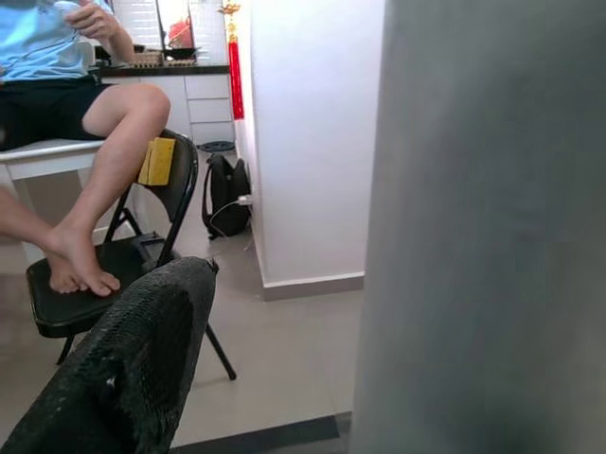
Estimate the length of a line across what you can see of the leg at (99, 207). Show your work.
True size ≈ 47.2 cm
Edges: (80, 275), (134, 86)
Size in the image = √((134 - 80)² + (275 - 86)²) = 197 px
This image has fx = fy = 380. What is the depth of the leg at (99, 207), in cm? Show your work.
Distance = focal length × true size / size in the image = 380 × 47.2 / 197 = 91.0 cm
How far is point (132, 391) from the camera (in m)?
0.063
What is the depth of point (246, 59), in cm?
111.6
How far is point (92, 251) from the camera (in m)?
0.849
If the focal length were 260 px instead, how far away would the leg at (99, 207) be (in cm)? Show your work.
Distance = focal length × true size / size in the image = 260 × 47.2 / 197 = 62.3 cm
